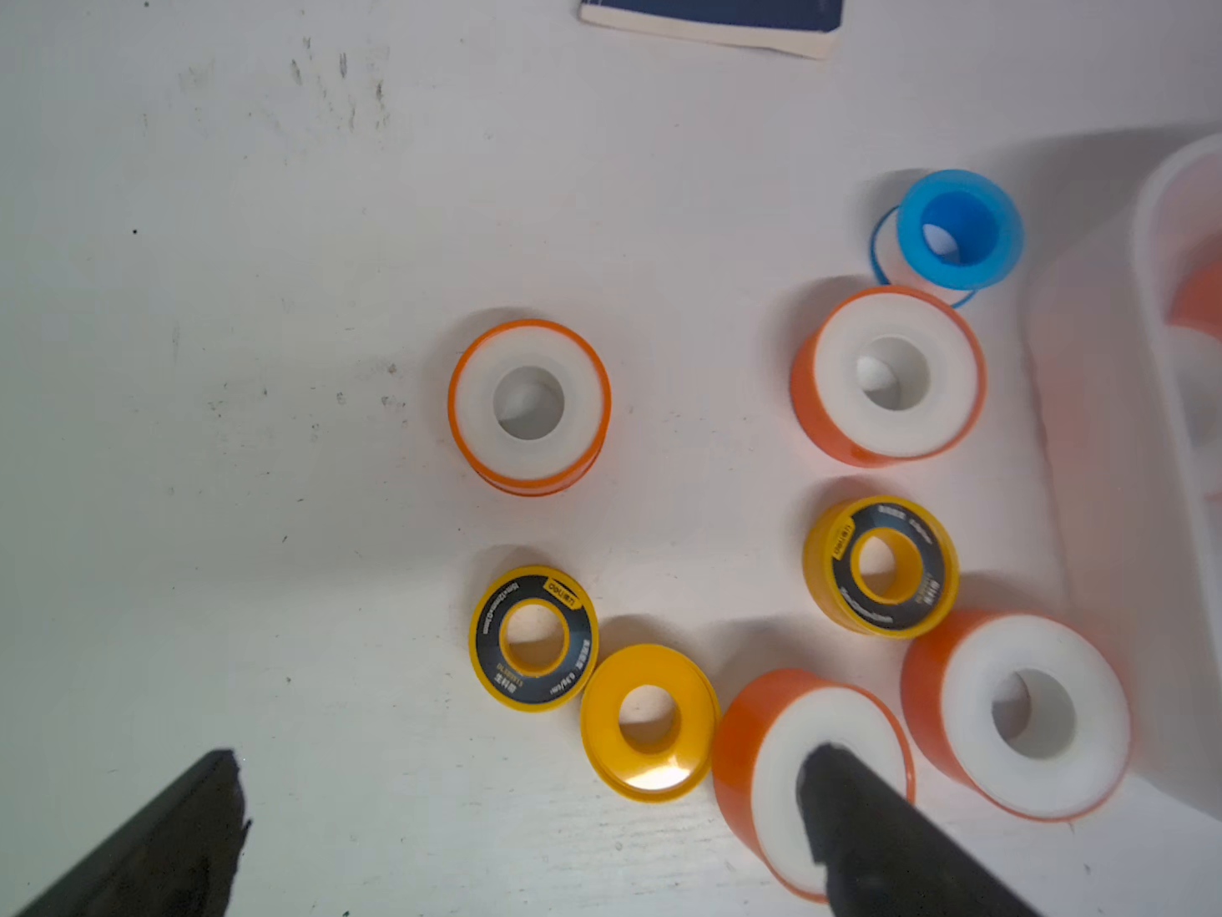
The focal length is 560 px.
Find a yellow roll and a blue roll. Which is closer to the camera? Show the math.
Yellow roll: pixel (602, 721), depth ~ 22.5 cm
Blue roll: pixel (963, 218), depth ~ 25.9 cm
Compare the depths: 22.5 < 25.9
Closer to the camera: yellow roll
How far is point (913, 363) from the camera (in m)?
0.245
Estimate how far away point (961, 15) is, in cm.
28.9
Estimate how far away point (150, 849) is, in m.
0.073
